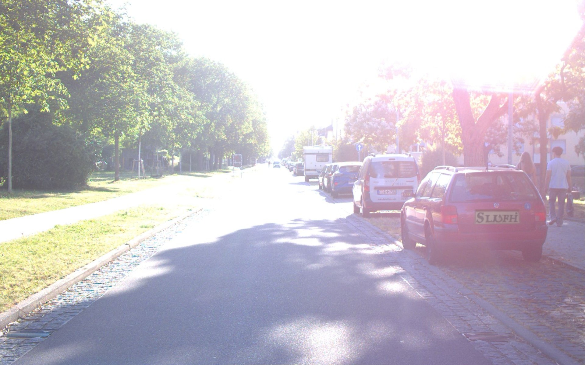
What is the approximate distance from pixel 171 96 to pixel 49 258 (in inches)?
1554

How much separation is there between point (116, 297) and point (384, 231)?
12.3 metres

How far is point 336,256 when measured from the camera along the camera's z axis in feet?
56.5

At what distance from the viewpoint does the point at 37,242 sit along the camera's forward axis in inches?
701

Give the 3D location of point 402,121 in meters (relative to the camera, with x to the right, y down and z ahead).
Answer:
(6.74, -3.41, 62.81)

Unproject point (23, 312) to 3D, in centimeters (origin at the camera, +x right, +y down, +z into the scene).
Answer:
(-269, 135, 1053)

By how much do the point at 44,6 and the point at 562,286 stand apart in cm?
1422

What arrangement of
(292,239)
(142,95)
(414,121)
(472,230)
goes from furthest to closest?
(414,121) → (142,95) → (292,239) → (472,230)

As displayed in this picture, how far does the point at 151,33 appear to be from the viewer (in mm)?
54810

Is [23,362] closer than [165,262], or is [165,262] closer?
[23,362]

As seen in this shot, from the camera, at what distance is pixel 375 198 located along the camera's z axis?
95.4ft

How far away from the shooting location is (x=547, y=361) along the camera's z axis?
861 cm

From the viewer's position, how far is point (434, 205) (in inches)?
635

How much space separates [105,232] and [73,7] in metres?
5.76

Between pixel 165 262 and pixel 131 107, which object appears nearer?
pixel 165 262

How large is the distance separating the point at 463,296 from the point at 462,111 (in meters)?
41.5

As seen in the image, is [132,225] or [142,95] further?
[142,95]

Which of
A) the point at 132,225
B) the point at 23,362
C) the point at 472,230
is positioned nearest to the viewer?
the point at 23,362

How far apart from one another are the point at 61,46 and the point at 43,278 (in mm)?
11978

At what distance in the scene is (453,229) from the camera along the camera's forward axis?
15.1 meters

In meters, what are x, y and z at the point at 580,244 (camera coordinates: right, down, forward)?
(5.15, 1.15, 18.51)

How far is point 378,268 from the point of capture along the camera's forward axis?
1566 centimetres

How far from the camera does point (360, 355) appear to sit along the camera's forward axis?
8.61m
